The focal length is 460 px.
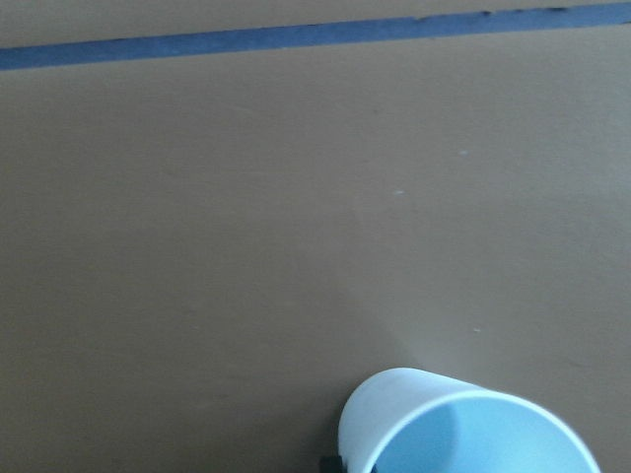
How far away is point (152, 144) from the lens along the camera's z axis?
0.21 m

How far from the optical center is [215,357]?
20.8 cm

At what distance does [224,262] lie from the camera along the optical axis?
0.21 metres

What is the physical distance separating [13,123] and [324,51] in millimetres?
144

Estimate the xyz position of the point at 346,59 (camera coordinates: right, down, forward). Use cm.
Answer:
(1.4, -8.1, 20.6)

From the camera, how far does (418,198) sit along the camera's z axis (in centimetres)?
20.7

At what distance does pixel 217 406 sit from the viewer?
209 mm

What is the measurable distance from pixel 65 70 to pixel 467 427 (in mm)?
240

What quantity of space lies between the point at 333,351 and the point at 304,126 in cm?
10.3

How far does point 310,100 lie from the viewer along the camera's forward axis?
206 mm

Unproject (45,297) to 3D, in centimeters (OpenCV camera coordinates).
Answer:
(-12.2, 2.6, 20.8)

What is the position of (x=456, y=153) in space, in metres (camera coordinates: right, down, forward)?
(0.064, -0.039, 0.207)

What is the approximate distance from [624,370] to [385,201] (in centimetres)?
13.4

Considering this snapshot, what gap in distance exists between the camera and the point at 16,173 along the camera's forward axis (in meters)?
0.21

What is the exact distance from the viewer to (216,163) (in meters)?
0.21

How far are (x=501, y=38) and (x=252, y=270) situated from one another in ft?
0.50

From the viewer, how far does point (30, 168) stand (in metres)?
0.21

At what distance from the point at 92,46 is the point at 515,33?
0.19 meters
